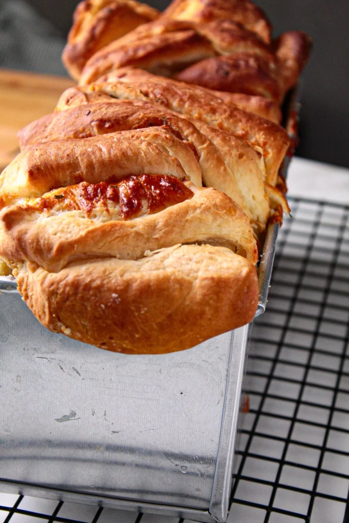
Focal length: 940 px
The 3D distance between the baked bread located at 201,137 and the spot at 119,149 comes to 2.1 inches.
From the viewpoint of this photo, the browned cheese topping located at 122,195 is 16.0 inches away.
Relative to the camera, the baked bread located at 201,137 sits at a depth of 18.0 inches.
The camera is separated from the spot at 122,447 by 17.6 inches.
In the real scene, the spot at 58,350 and the browned cheese topping located at 122,195 are separated by 3.1 inches, point to point.
